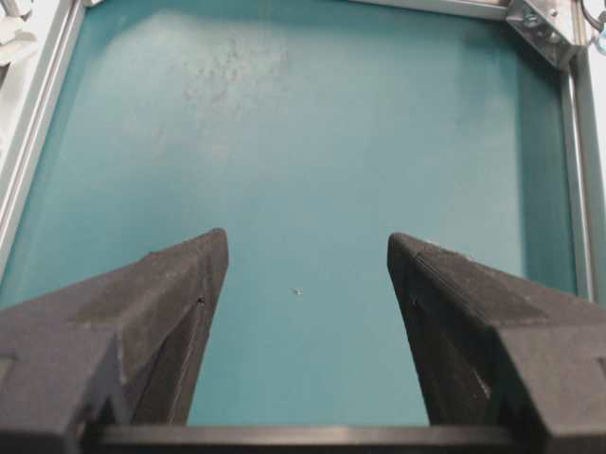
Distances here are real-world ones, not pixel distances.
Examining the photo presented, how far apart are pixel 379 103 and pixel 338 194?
0.053m

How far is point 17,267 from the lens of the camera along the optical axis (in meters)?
0.242

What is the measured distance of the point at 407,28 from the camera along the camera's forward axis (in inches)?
12.01

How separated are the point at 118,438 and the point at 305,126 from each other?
8.15 inches

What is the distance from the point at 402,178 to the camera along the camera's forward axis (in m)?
0.273

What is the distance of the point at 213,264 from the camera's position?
5.81 inches

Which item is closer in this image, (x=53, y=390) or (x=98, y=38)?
(x=53, y=390)

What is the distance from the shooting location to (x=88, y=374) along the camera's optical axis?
8.7 centimetres

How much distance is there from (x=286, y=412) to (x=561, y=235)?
144 millimetres

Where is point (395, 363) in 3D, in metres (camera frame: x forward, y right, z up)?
(0.240, 0.041, -0.056)

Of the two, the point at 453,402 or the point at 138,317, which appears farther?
the point at 453,402

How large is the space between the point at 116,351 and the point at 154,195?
0.176 metres

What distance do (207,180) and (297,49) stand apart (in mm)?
83

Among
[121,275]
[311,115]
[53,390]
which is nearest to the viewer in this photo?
[53,390]

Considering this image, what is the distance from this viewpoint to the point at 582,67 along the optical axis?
27.7cm

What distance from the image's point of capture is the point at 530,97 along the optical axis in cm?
29.5

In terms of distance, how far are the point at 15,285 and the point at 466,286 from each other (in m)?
0.191

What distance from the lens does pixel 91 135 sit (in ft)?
0.877

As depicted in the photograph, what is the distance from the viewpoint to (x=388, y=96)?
0.289 m

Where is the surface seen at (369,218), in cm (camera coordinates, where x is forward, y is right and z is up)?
(26.4, 3.4, 0.2)

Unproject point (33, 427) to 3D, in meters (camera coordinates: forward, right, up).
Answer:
(0.085, -0.037, -0.029)

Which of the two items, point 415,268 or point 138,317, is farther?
point 415,268

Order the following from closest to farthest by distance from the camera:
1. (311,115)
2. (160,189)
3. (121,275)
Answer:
1. (121,275)
2. (160,189)
3. (311,115)
